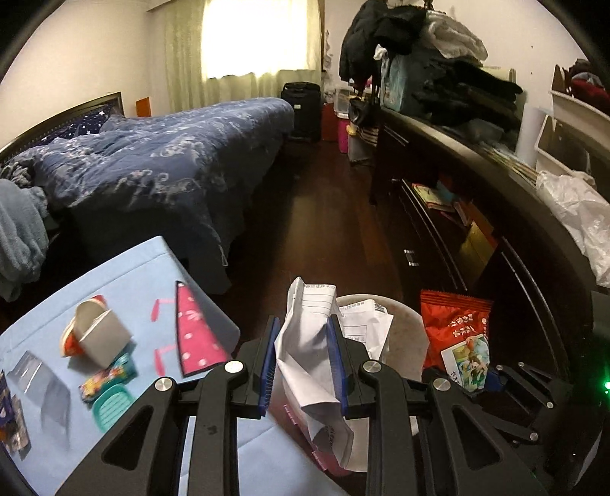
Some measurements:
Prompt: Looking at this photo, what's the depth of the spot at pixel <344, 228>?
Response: 120.0cm

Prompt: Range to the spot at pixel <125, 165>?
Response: 45.6cm

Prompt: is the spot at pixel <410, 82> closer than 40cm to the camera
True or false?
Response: false

